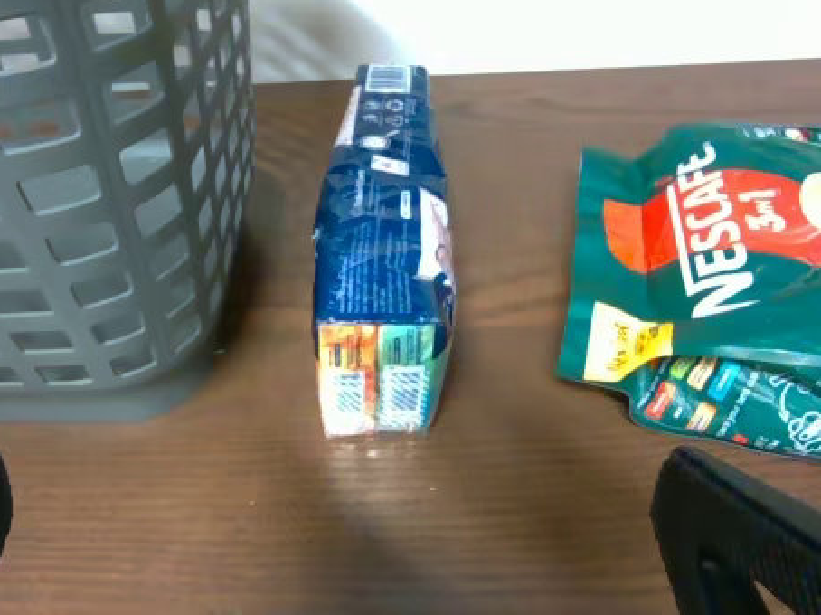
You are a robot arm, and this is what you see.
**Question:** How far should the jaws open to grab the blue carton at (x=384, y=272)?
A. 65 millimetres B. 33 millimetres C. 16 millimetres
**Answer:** A. 65 millimetres

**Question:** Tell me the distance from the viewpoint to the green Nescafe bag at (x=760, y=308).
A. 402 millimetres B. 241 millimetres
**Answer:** B. 241 millimetres

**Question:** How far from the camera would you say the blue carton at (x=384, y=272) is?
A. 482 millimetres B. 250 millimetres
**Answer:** B. 250 millimetres

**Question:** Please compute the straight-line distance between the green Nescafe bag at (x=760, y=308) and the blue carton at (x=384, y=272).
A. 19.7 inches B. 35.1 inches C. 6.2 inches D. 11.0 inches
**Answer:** C. 6.2 inches

